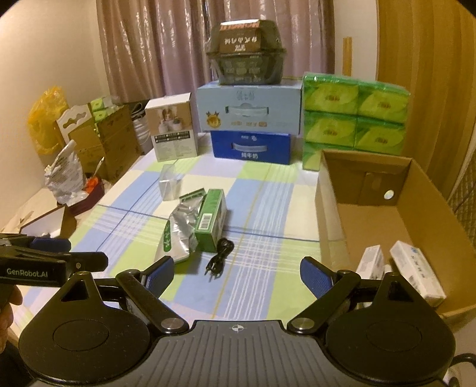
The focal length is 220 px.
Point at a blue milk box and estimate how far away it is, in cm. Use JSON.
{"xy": [242, 145], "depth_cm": 59.9}
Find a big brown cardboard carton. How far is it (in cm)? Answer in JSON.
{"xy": [359, 214], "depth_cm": 42.5}
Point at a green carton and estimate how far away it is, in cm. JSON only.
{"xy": [377, 136], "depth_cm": 43.4}
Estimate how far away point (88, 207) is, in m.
0.96
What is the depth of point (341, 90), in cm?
41.3
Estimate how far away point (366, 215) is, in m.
0.42
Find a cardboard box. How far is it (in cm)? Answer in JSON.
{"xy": [169, 116], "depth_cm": 57.3}
